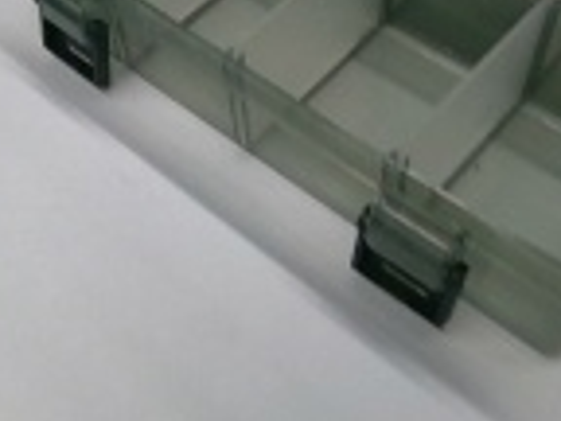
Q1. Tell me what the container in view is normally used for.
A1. Sorting and storing small items

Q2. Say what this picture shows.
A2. A blurry close-up shows part of a translucent grey-green plastic box with divided compartments and two dark latches, sitting on a pale surface.

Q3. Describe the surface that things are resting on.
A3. It is a plain, smooth, white or pale grey surface.

Q4. Of the surface at 181,391 and the surface at 461,56, which is a longer way from the camera?
A4. the surface at 461,56

